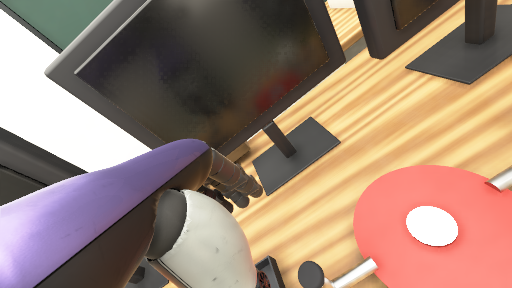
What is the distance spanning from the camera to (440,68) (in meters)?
0.49

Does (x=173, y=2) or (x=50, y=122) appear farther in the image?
(x=50, y=122)

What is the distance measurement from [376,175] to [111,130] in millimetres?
1777

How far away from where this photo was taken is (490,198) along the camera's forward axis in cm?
28.2

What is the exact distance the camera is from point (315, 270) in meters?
0.27

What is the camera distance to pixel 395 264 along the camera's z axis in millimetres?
296

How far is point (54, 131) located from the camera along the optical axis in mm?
1478

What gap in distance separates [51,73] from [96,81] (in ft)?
0.21

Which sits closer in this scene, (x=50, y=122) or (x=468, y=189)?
(x=468, y=189)

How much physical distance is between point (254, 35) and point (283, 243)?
43.2 centimetres

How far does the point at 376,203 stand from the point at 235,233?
12.58 inches

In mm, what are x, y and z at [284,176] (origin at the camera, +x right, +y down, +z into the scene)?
(77, 88, 563)

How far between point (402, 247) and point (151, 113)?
19.16 inches

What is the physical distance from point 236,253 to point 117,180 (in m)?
0.08

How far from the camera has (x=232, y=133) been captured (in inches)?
19.39

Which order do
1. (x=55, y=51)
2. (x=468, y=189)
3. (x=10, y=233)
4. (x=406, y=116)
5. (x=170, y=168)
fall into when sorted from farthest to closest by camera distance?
(x=55, y=51) → (x=406, y=116) → (x=468, y=189) → (x=170, y=168) → (x=10, y=233)

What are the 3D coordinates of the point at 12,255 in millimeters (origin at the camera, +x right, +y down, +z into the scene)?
(-72, 33, 62)

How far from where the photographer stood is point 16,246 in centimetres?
6.3

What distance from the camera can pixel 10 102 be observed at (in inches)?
52.14

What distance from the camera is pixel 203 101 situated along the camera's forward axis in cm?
43.4

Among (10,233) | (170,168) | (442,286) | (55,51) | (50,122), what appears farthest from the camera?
(50,122)

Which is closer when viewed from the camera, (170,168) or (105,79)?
(170,168)

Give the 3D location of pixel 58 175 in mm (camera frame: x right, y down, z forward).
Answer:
(-379, 60, 400)
